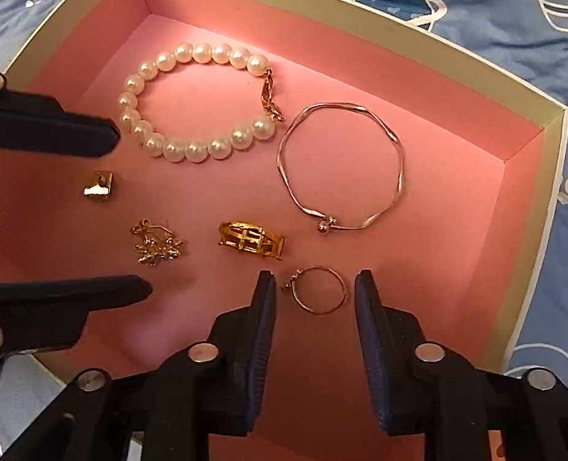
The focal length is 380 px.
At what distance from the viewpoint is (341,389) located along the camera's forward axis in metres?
0.13

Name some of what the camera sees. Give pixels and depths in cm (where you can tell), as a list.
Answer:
- open box (552,156): 9.7 cm
- thin wavy bangle (341,168)
- chunky gold ring (251,242)
- pearl bracelet (192,104)
- gold clip (99,187): 14.6 cm
- gold floral earring (159,248): 14.2 cm

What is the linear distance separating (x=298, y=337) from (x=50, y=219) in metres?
0.12

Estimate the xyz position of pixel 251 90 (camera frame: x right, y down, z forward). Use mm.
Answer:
(-15, -60, 154)

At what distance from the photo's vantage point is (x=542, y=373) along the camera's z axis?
6.3 centimetres

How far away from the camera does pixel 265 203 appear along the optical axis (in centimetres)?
14.4

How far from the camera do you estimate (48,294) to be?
0.08m

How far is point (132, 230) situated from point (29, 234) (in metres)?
0.06

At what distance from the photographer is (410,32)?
10.7 cm

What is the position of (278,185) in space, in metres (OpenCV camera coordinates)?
(-0.002, -0.017, 0.145)

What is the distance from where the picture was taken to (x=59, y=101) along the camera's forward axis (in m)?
0.14

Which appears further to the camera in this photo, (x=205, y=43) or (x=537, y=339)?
(x=205, y=43)

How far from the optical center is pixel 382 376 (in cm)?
7.5

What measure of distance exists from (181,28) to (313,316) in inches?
5.84

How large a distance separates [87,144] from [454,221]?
139mm

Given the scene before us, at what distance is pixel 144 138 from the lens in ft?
0.49

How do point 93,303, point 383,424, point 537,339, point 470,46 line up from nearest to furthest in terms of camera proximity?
point 383,424 → point 93,303 → point 537,339 → point 470,46

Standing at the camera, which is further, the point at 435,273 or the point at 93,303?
the point at 435,273
